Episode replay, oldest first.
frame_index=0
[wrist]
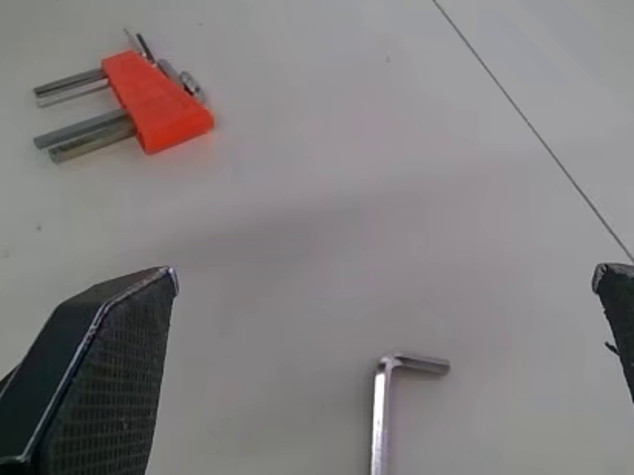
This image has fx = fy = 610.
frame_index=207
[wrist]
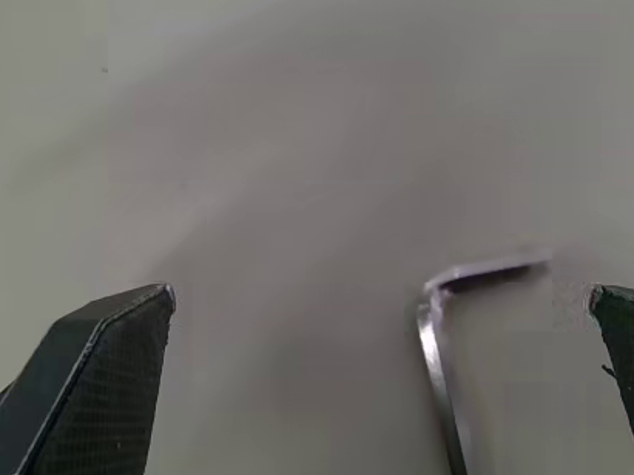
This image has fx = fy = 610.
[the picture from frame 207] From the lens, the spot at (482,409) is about 4.5 inches away.
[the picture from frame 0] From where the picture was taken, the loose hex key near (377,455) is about 7.9 inches away.
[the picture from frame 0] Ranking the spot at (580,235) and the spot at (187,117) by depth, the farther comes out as the spot at (580,235).
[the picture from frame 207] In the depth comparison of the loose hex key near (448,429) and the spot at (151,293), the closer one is the spot at (151,293).
